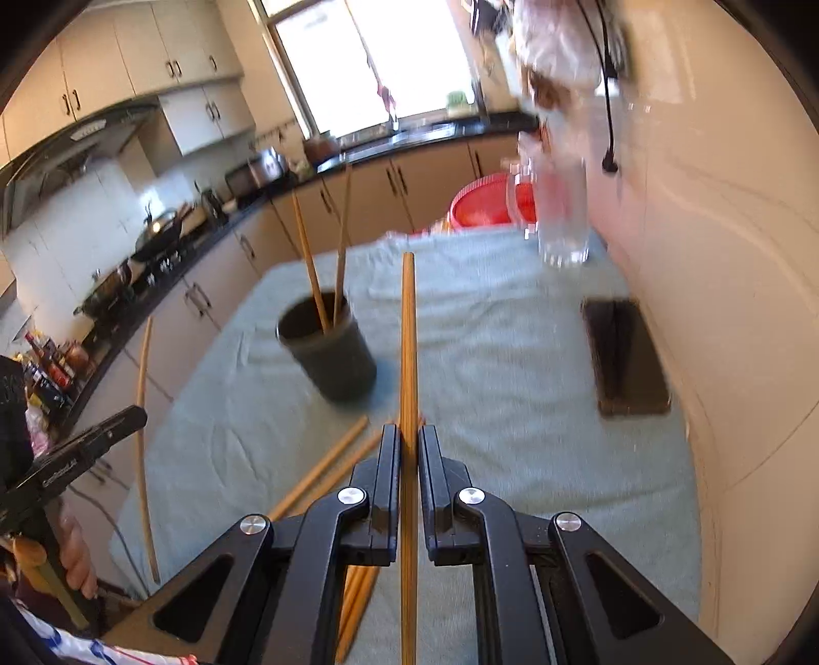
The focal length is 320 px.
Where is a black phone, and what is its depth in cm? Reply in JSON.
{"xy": [629, 379], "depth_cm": 24.5}
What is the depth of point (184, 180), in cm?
138.4
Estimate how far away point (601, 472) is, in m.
0.21
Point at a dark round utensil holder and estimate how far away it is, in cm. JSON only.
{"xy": [337, 361], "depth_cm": 30.3}
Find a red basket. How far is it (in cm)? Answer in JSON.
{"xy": [479, 204], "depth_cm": 85.1}
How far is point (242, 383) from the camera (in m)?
0.42
